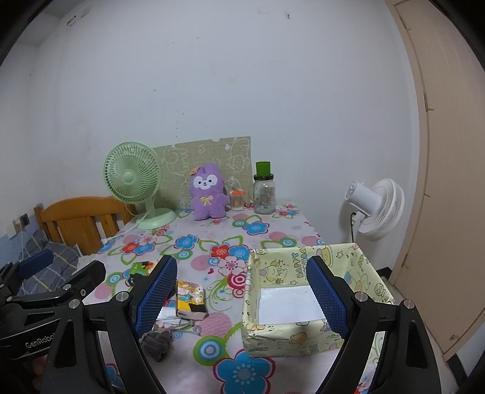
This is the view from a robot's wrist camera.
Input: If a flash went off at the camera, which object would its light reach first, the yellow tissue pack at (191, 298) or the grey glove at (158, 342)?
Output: The grey glove
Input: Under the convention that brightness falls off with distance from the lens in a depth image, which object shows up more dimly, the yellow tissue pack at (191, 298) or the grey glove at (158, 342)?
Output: The yellow tissue pack
